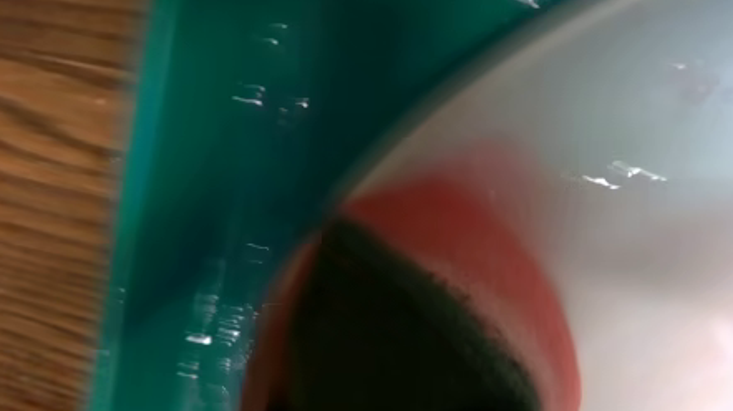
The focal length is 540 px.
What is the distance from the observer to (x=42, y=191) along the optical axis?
0.102 meters

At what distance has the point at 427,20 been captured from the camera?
8.3 centimetres

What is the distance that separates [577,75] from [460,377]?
0.163ft

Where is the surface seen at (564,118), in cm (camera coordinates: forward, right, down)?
(8.5, 3.0, -1.3)

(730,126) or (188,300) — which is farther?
(188,300)

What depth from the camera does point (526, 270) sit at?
9.2 cm

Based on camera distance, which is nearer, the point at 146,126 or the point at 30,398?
the point at 146,126

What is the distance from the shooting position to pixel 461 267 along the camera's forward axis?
9.1 cm

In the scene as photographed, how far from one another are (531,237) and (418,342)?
0.026 metres

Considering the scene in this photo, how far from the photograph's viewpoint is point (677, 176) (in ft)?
0.279

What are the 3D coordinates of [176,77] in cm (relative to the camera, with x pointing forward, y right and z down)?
(9.0, -3.2, -2.2)

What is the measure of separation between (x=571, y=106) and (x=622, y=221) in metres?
0.020

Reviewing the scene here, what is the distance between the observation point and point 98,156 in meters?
0.098

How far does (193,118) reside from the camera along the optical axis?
0.092 meters

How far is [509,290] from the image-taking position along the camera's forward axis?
0.301 ft

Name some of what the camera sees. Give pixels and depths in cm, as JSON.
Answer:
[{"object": "plate", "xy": [687, 174], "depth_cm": 8.5}]

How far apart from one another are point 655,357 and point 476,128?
0.050 metres

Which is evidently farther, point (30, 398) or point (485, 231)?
point (30, 398)
